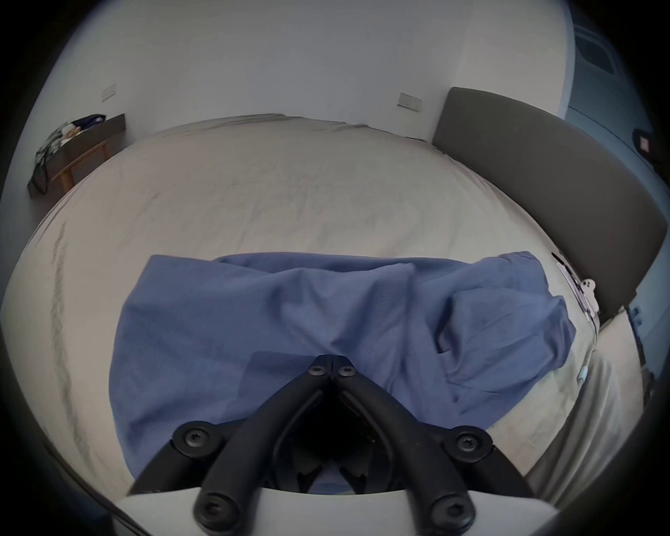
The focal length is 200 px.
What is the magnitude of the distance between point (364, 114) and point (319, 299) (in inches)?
53.62

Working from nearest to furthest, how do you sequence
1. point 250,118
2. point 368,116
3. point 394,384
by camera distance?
1. point 394,384
2. point 250,118
3. point 368,116

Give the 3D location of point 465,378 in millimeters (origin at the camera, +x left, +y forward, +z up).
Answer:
(-97, 113, -82)

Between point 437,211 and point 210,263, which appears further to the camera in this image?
point 437,211

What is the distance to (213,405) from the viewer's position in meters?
0.09

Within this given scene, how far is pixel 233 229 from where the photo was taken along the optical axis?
0.660 ft

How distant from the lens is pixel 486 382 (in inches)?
4.26

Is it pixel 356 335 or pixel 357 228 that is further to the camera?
pixel 357 228

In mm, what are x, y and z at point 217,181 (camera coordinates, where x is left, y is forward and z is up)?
(198, 274, 147)

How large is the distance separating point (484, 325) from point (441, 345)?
0.04 m

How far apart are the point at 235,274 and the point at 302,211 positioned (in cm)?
13.2

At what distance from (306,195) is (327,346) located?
22.2 centimetres

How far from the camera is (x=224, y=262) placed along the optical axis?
0.506 ft

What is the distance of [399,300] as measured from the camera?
12.9 centimetres

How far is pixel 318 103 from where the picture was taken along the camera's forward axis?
929 millimetres

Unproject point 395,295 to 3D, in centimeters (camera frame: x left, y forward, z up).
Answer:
(-4.1, 12.9, -1.7)

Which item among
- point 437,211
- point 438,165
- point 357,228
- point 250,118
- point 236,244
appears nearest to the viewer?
point 236,244

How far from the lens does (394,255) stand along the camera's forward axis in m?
0.21

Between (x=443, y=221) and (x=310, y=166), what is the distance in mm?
265

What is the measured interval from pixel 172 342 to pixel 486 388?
0.24 metres

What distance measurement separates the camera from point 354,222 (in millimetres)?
244

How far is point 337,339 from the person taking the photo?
0.12m

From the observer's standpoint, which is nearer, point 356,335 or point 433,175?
point 356,335
